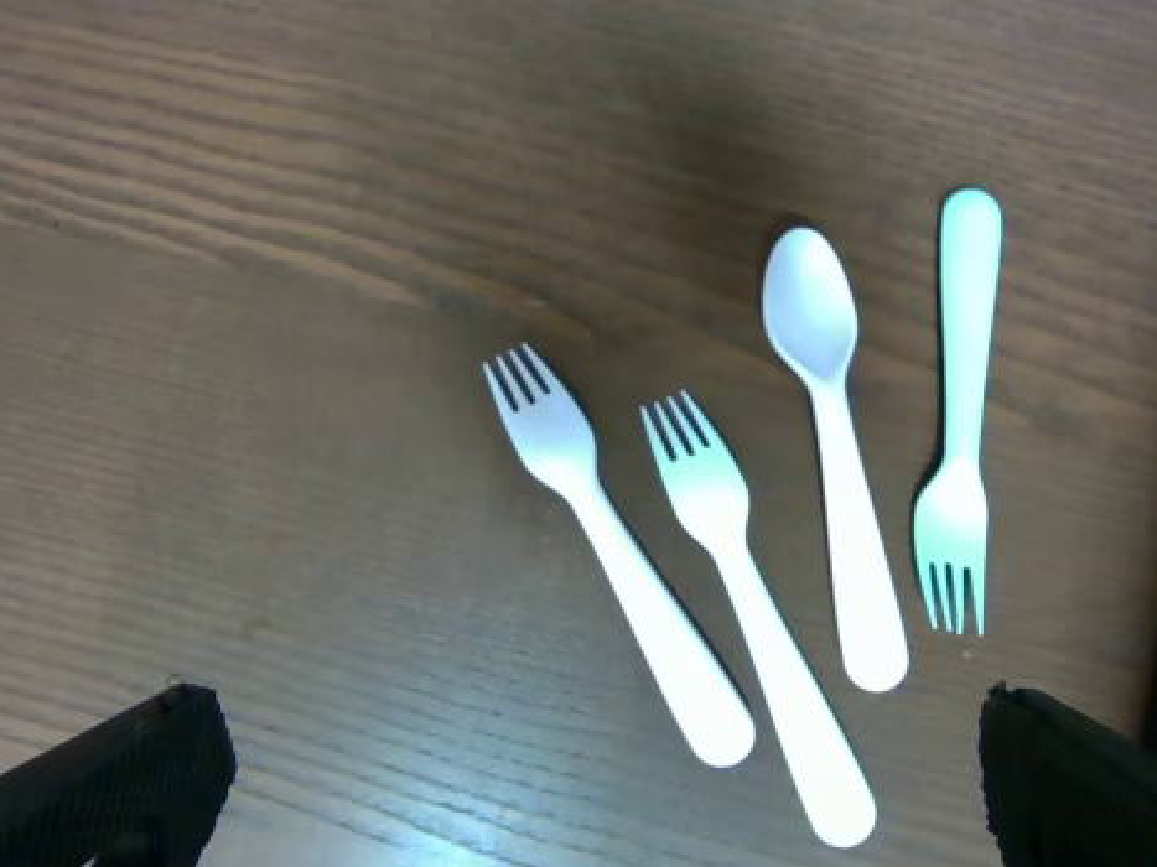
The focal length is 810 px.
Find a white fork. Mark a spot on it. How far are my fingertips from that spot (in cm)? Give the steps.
Where the fingertips would meet: pixel (585, 731), depth ≈ 9.5 cm
White fork: pixel (950, 506), depth ≈ 27.9 cm
Ahead = object depth - fingertip depth = 27.9 - 9.5 = 18.4 cm
Right of the fingertips ≈ 12.5 cm
Down from the fingertips ≈ -1.3 cm
Total distance = sqrt(ahead^2 + right^2 + down^2) = sqrt(18.4^2 + 12.5^2 + (-1.3)^2) = 22.3 cm
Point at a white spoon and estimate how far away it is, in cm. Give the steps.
Pixel: (813, 320)
Edge pixels: (791, 232), (892, 686)
Size in pixels = sqrt((892 - 791)^2 + (686 - 232)^2) = 465 px
Real size ≈ 16.2 cm
Distance from the camera = focal length * real size / size in pixels = 810 * 16.2 / 465 = 28.2 cm
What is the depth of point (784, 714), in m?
0.270
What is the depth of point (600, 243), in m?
0.295
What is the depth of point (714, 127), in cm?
30.3
